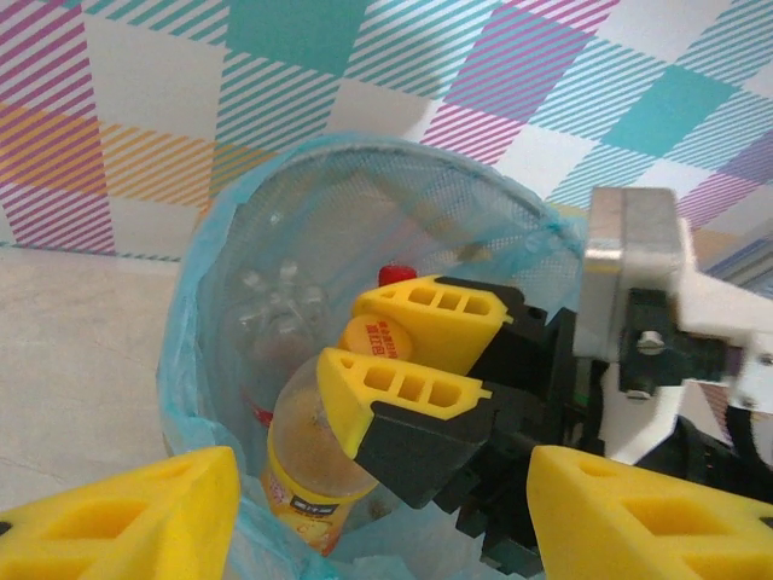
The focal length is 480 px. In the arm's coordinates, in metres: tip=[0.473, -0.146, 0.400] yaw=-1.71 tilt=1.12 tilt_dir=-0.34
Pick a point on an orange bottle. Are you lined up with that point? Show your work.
Orange bottle: at (308, 465)
Spot straight below the gripper: (283, 538)
Error right in the picture ~ 0.018 m
Error up in the picture ~ 0.039 m
Picture right, in the arm's axes = (cos(yaw), sin(yaw)) = (cos(-1.71), sin(-1.71)) = (-0.139, -0.990)
Picture up, in the arm's axes = (-sin(yaw), cos(yaw)) = (0.990, -0.139)
Move = error right * picture right + error up * picture up = 0.018 * (-0.139, -0.990) + 0.039 * (0.990, -0.139) = (0.036, -0.023) m
Target = tip + move = (0.473, -0.146) + (0.036, -0.023) = (0.509, -0.169) m
Distance to move = sqrt(0.036**2 + (-0.023)**2) = 0.043 m
Lined up (within 0.02 m)? 0.043 >= 0.02, so no
